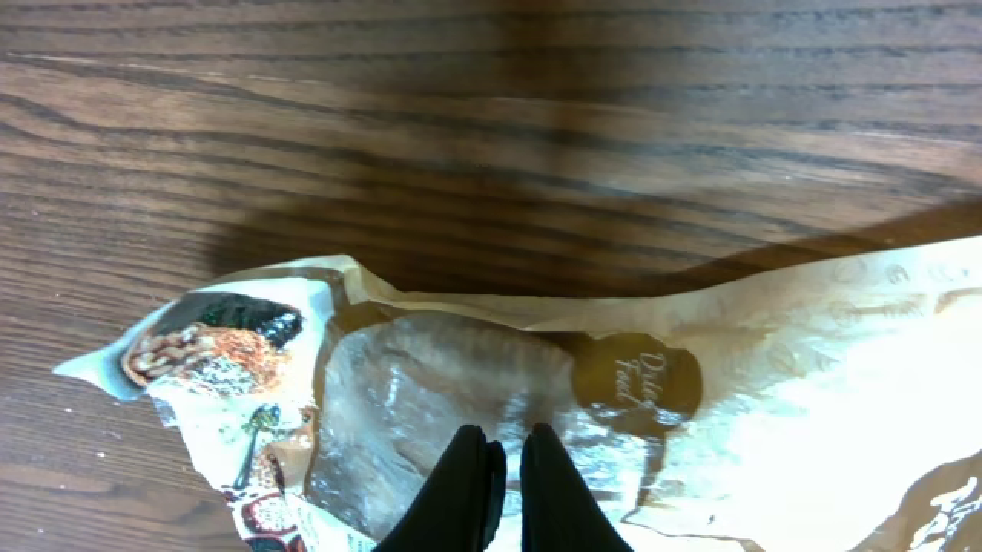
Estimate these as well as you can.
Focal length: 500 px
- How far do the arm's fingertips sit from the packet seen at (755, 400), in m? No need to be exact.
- About 0.05 m straight-line.
